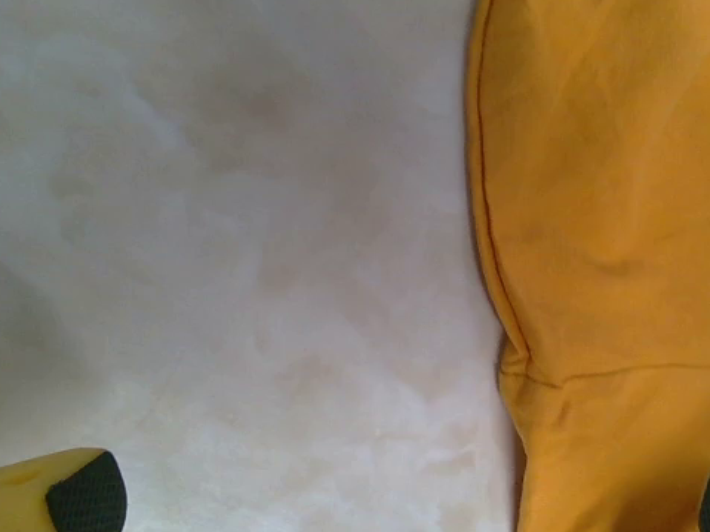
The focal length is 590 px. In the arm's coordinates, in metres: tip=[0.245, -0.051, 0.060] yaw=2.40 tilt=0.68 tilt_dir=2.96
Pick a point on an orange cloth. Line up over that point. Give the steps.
Orange cloth: pixel (678, 95)
Where the gripper would land: (293, 400)
Gap right in the image ≈ 0.129 m
Gap up in the image ≈ 0.080 m
Image right, in the arm's axes = (cos(yaw), sin(yaw)) = (cos(2.40), sin(2.40)) = (-0.737, 0.675)
Image up, in the arm's axes = (-sin(yaw), cos(yaw)) = (-0.675, -0.737)
Move = gap right × image right + gap up × image up = 0.129 × (-0.737, 0.675) + 0.080 × (-0.675, -0.737) = (-0.149, 0.028) m
New position = tip + move = (0.245, -0.051) + (-0.149, 0.028) = (0.096, -0.023) m
Length of the move = √((-0.149)² + 0.028²) = 0.152 m
Lined up before moving (within 0.02 m)? 0.152 ≥ 0.02, so no
